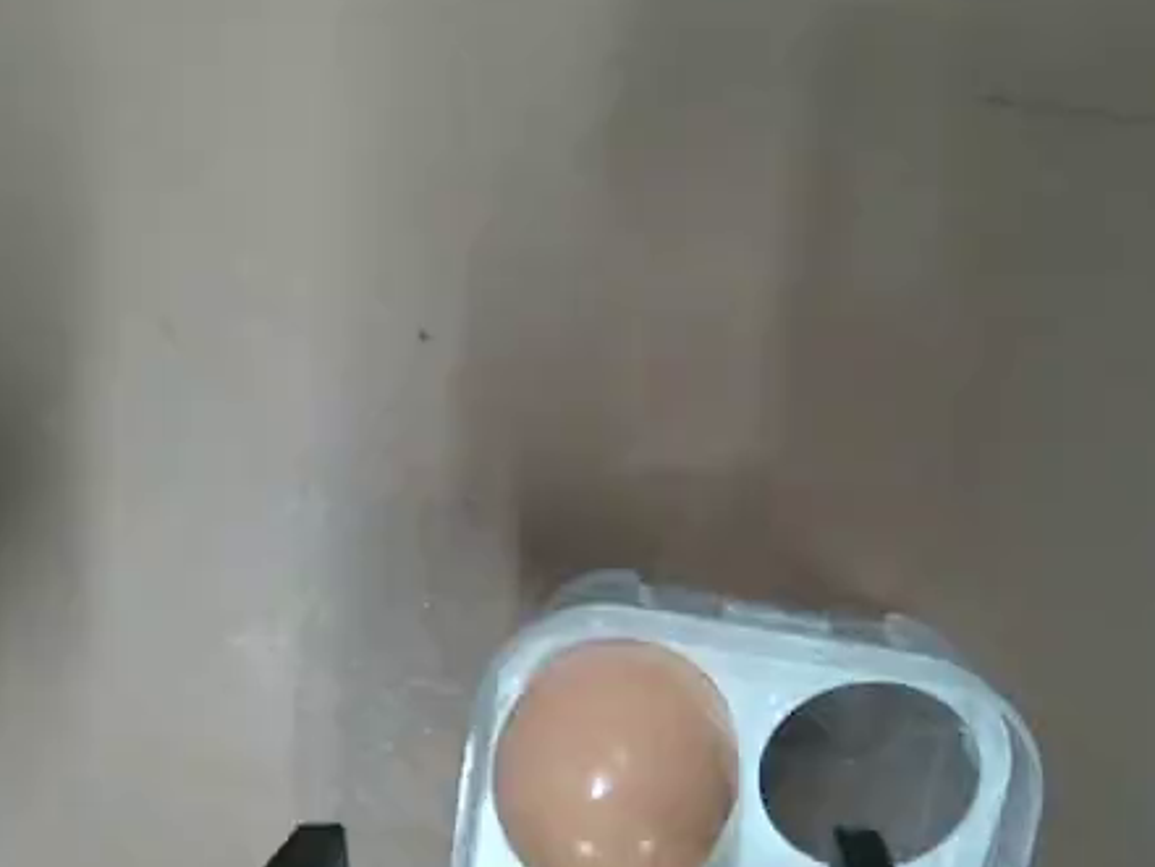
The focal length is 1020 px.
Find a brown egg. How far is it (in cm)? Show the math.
Position in the image: (619, 750)
Endpoints: (508, 720), (722, 826)
Apparent size = √((722 − 508)² + (826 − 720)²) = 239 px
Real size ≈ 4.1 cm
Distance from the camera = focal length × real size / apparent size = 1020 × 4.1 / 239 = 17.5 cm
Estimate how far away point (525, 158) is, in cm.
19.6
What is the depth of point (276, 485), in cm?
21.1
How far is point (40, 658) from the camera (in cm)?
22.2
